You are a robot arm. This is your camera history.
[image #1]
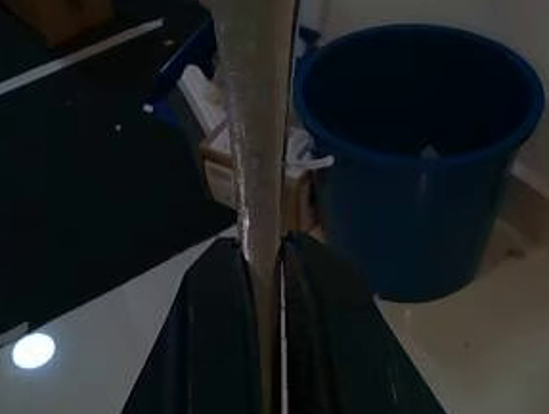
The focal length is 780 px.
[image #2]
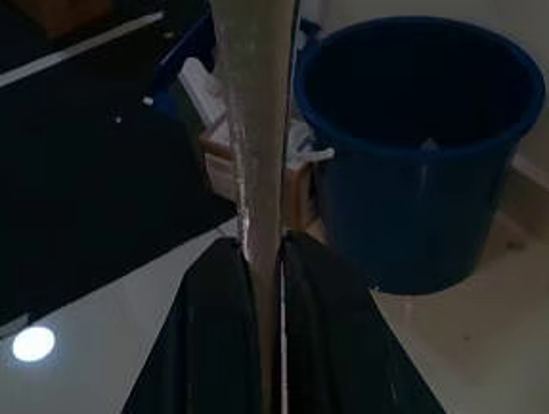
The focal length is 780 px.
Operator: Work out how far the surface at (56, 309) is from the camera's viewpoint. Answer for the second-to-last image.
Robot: 1.049 m
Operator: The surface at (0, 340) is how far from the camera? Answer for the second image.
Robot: 1.008 m
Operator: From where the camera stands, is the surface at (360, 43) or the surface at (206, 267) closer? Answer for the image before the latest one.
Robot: the surface at (206, 267)
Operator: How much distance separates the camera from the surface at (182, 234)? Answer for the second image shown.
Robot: 1.122 m
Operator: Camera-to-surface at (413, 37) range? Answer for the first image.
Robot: 1.011 m
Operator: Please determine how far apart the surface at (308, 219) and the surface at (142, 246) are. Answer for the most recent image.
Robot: 0.235 m
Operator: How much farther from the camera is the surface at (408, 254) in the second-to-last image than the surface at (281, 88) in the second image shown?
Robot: 0.846 m
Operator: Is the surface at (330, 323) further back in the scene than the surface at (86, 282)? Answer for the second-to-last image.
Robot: no
